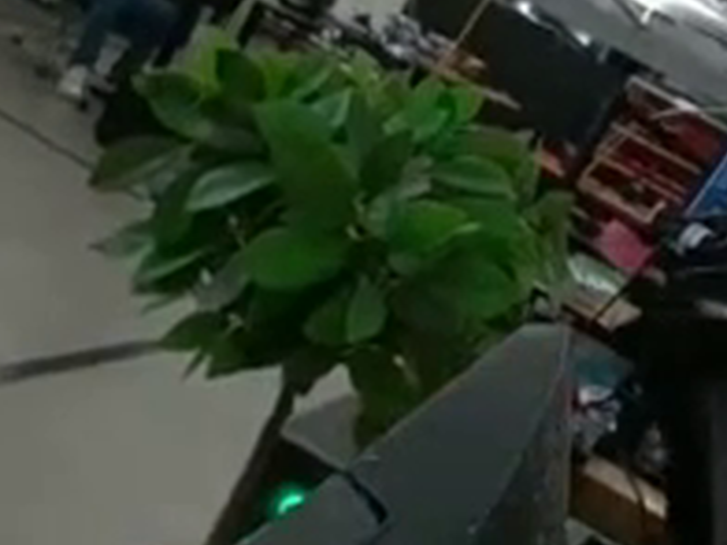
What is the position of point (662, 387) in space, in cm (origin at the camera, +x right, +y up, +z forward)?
(18.6, -7.2, 73.6)

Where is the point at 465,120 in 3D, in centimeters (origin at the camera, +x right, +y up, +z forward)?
(5.1, 7.5, 59.5)

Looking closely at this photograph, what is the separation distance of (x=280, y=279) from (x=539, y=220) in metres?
0.144

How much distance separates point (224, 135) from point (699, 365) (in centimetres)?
33.0

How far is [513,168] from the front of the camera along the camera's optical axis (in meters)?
0.589

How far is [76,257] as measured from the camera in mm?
4568

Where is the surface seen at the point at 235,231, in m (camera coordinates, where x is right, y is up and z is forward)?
(-0.052, 0.018, 0.536)

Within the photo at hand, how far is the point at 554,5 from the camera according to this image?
5.251 meters

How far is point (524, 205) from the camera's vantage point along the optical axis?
0.580 m

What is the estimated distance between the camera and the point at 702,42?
16.560 feet

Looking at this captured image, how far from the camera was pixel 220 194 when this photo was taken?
1.748 feet

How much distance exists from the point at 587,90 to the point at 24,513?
3.005 m

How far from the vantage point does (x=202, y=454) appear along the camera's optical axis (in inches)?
137.98

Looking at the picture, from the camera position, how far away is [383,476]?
0.250ft

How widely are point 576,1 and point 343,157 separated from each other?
4.944m

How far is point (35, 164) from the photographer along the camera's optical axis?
539.0 cm
